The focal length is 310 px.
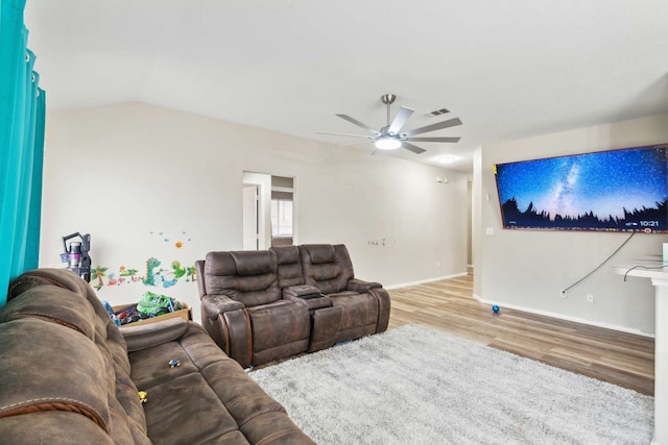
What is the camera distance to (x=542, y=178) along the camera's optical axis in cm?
447

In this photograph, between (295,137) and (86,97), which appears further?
(295,137)

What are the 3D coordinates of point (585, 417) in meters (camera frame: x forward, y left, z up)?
(2.13, -1.71, -1.33)

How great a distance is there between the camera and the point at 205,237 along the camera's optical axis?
402 centimetres

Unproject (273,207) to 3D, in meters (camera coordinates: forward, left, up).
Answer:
(7.75, 1.49, 0.36)

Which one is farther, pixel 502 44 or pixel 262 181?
pixel 262 181

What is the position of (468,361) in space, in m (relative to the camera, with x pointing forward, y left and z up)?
(2.95, -1.26, -1.31)

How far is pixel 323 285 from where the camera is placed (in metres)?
3.82

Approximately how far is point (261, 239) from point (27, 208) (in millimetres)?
4327

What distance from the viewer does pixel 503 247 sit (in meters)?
5.04

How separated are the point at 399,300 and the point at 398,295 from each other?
388 millimetres

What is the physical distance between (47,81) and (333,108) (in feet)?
8.38

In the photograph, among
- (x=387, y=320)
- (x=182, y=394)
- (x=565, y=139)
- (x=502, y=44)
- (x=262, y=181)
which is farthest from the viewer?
(x=262, y=181)

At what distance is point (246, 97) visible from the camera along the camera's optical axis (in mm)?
3348

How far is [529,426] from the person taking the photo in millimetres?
2029

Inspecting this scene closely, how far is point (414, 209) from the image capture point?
263 inches

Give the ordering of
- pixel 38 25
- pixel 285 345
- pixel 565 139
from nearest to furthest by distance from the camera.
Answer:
1. pixel 38 25
2. pixel 285 345
3. pixel 565 139

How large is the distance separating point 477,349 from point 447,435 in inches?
58.6

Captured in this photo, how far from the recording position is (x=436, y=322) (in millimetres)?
4125

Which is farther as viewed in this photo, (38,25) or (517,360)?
(517,360)

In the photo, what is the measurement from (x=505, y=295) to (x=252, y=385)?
463 cm

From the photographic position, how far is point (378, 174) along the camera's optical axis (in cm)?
602

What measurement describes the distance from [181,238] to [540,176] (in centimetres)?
494
